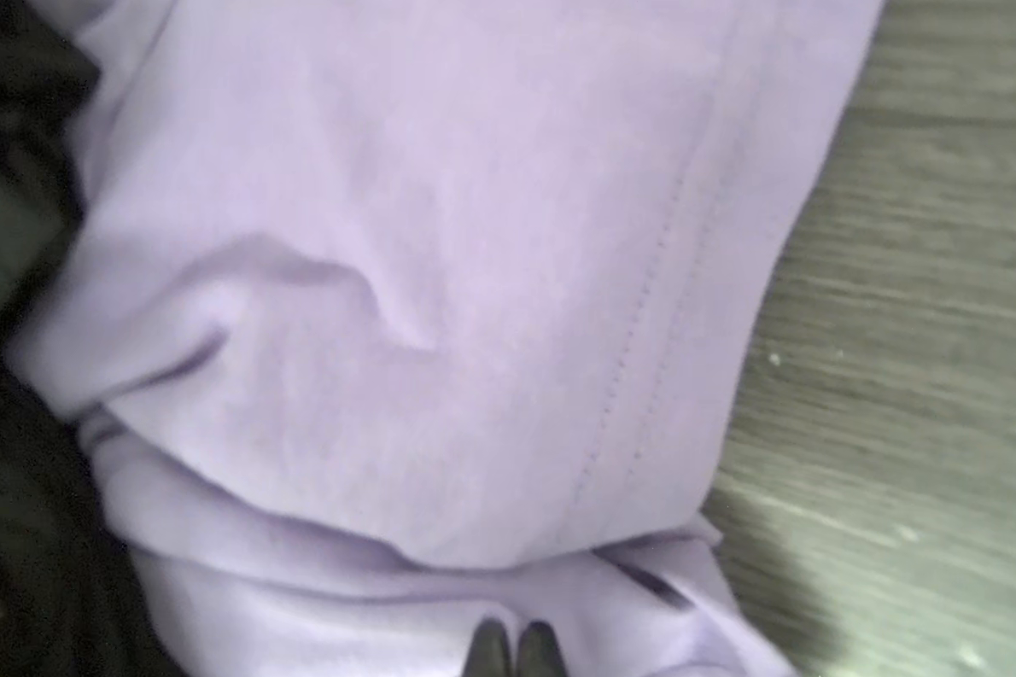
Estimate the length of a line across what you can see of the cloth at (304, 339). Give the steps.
Actual size ≈ 13.8 cm
Edges: (24, 326), (742, 360)
Size in the image = sqrt((742 - 24)^2 + (360 - 326)^2) = 719 px
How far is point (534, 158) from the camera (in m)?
0.09
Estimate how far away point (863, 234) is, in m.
0.10
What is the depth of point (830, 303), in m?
0.10
